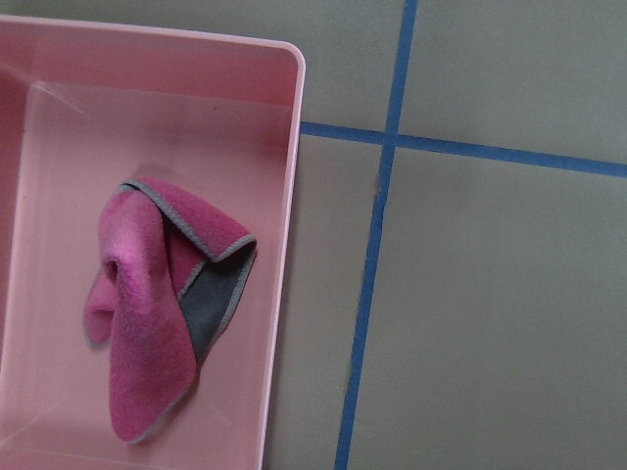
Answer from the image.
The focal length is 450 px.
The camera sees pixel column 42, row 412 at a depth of 373 mm.
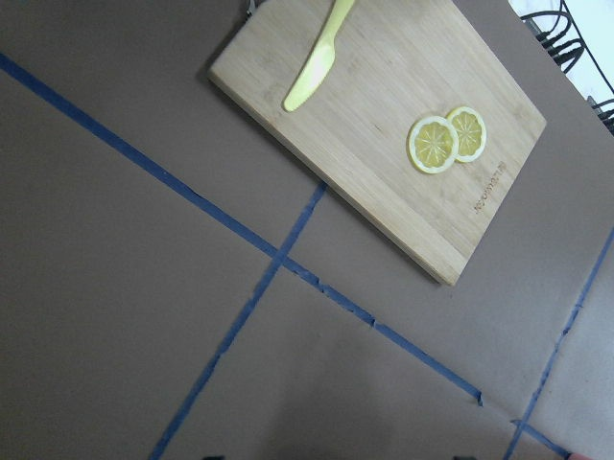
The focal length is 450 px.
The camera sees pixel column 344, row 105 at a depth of 426 mm.
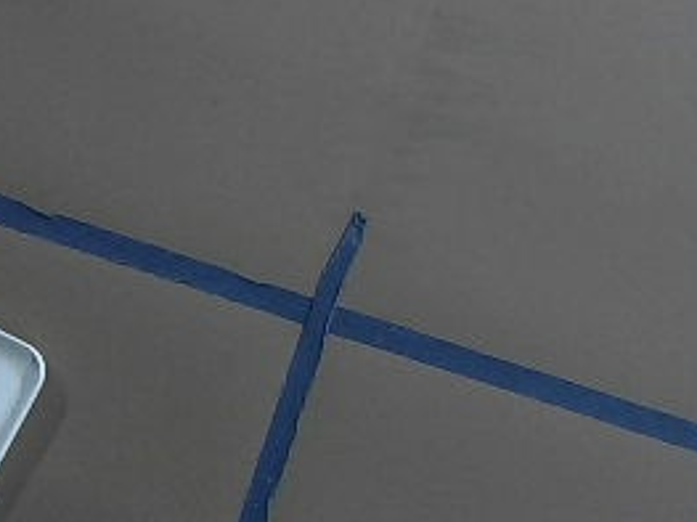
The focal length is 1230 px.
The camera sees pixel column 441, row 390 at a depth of 434 mm.
